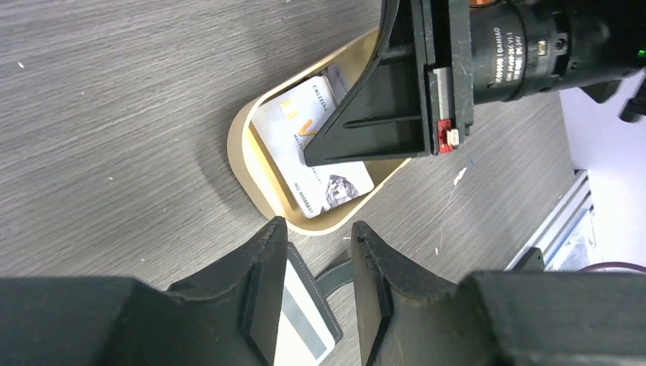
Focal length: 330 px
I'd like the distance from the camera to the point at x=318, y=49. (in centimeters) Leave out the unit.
26.5
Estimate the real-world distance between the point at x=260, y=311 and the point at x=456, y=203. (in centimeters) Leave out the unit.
33.1
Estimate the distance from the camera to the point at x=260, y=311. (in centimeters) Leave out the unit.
8.7
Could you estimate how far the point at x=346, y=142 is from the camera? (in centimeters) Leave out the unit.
21.0
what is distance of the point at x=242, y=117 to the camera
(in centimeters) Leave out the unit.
19.6
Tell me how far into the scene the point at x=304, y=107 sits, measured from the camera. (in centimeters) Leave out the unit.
21.8
